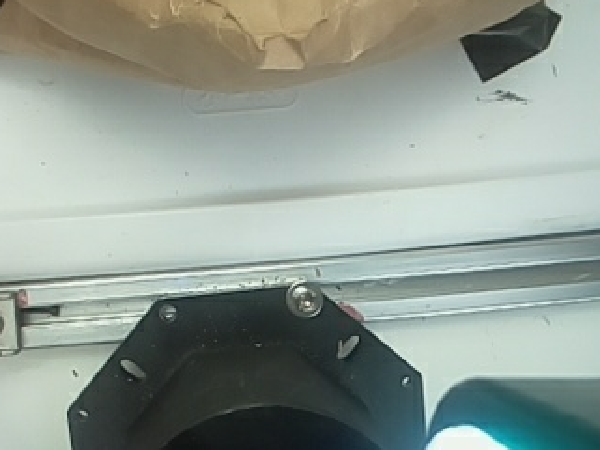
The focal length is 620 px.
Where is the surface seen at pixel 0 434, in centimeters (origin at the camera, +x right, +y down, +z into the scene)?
(-12.3, 8.9, 23.9)

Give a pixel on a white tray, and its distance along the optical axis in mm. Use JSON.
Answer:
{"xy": [223, 165], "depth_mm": 258}

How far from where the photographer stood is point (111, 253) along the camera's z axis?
249 millimetres

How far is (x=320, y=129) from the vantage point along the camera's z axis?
0.870ft

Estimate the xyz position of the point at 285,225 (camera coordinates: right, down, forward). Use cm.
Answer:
(-0.6, 0.0, 26.1)

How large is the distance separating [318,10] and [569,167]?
0.13 metres

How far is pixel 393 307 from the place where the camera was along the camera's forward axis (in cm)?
26.8

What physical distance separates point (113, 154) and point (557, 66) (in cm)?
19.4

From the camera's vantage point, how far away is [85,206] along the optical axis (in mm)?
248

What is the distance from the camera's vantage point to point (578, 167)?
11.14 inches

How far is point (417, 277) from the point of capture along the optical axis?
10.64 inches

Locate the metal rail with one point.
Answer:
(354, 297)

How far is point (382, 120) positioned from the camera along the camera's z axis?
0.884 feet

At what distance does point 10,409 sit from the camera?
0.24m

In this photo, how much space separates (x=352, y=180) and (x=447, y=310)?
0.07 metres

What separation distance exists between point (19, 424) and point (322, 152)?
6.74 inches
